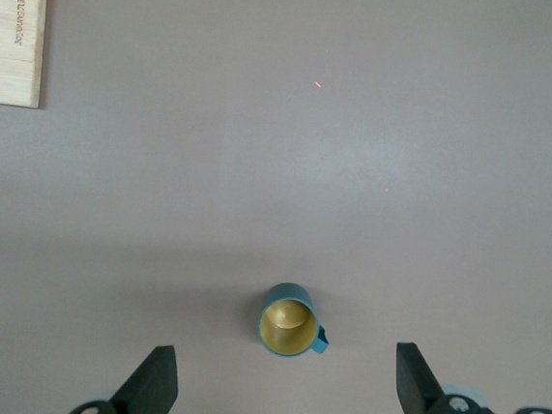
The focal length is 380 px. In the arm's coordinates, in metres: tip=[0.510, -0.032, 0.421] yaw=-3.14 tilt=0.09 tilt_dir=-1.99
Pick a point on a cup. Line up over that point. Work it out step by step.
Cup: pixel (288, 326)
Spot straight below the gripper: (292, 243)
Gap right in the image ≈ -0.008 m
Gap up in the image ≈ -0.131 m
Image right, in the arm's axes = (cos(yaw), sin(yaw)) = (cos(-3.14), sin(-3.14)) = (-1.000, -0.002)
Image up, in the arm's axes = (-sin(yaw), cos(yaw)) = (0.002, -1.000)
Move = gap right · image right + gap up · image up = -0.008 · (-1.000, -0.002) + (-0.131) · (0.002, -1.000) = (0.008, 0.131) m
Goal = tip + move = (0.510, -0.032) + (0.008, 0.131) = (0.518, 0.099) m
Distance to move = √(0.008² + 0.131²) = 0.131 m
Lined up before the move (within 0.02 m)? 0.131 ≥ 0.02, so no
